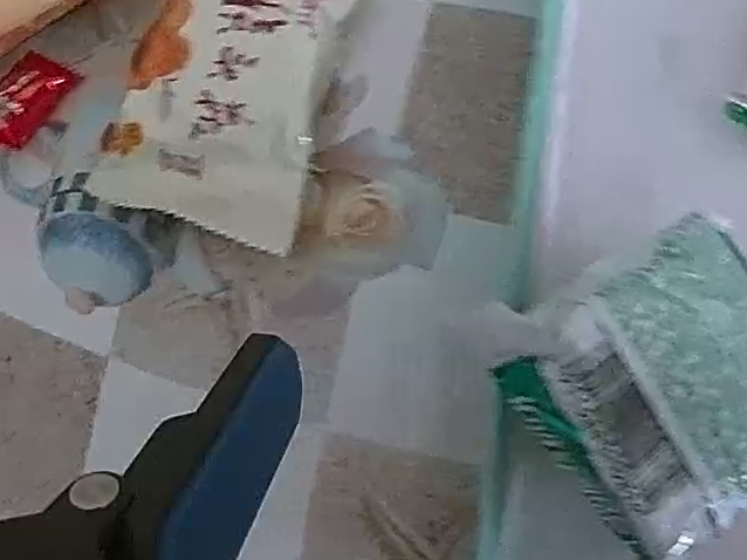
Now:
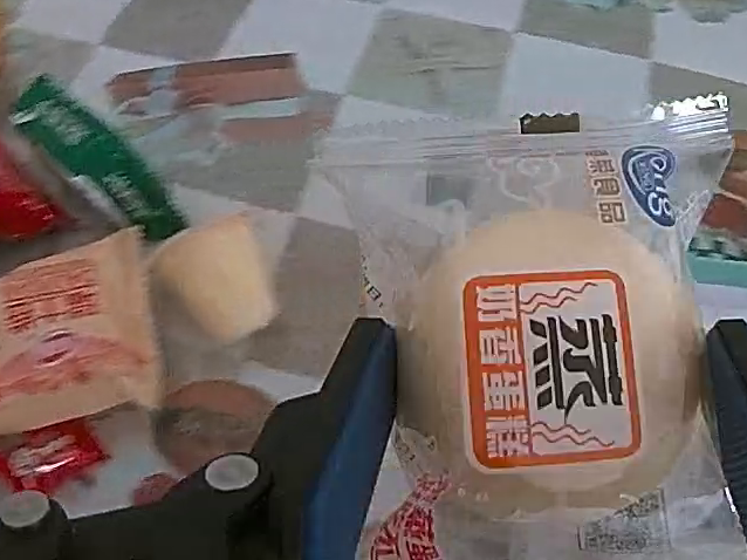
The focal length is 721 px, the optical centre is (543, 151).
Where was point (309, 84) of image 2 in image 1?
out of view
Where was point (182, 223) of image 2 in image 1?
out of view
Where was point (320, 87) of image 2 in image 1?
out of view
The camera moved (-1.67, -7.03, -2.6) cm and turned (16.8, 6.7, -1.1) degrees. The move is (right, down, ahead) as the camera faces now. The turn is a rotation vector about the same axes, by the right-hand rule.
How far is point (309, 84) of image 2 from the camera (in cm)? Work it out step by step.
Match in image 1: out of view, so can't triangulate
Depth ≈ 30.7 cm
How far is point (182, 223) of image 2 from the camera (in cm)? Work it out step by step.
Match in image 1: out of view, so can't triangulate
Depth ≈ 25.4 cm
